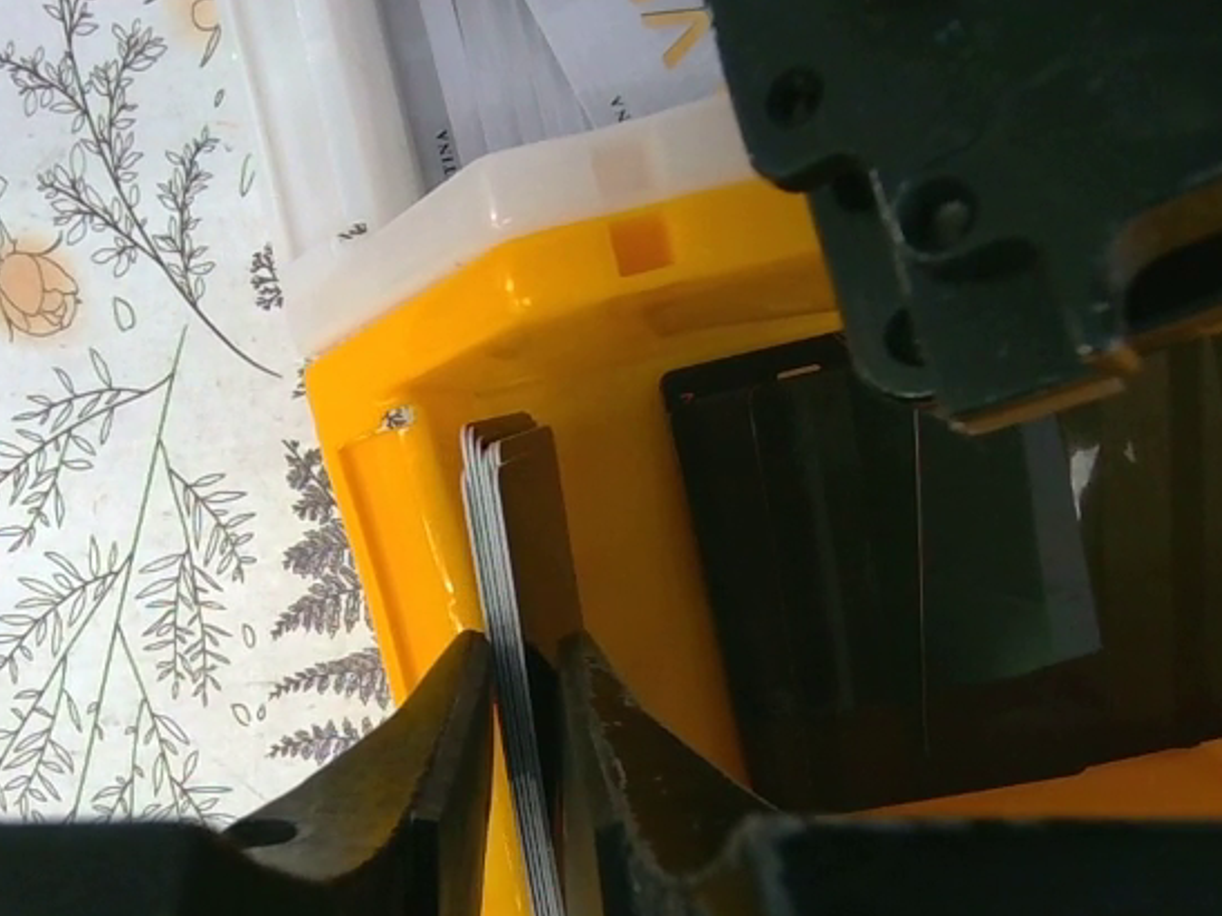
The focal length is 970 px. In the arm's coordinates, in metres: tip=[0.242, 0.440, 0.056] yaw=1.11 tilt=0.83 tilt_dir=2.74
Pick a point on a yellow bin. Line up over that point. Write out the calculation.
Yellow bin: pixel (628, 293)
Going straight down, the gripper lands at: (540, 602)
Error right in the picture ≈ 0.015 m
Error up in the picture ≈ 0.048 m
Picture right, in the arm's axes = (cos(yaw), sin(yaw)) = (cos(1.11), sin(1.11)) = (0.445, 0.896)
Picture up, in the arm's axes = (-sin(yaw), cos(yaw)) = (-0.896, 0.445)
Move = error right * picture right + error up * picture up = 0.015 * (0.445, 0.896) + 0.048 * (-0.896, 0.445) = (-0.036, 0.035) m
New position = tip + move = (0.242, 0.440) + (-0.036, 0.035) = (0.206, 0.475) m
Length of the move = sqrt((-0.036)^2 + 0.035^2) = 0.050 m
Lined up to begin with (within 0.02 m)? 0.050 >= 0.02, so no
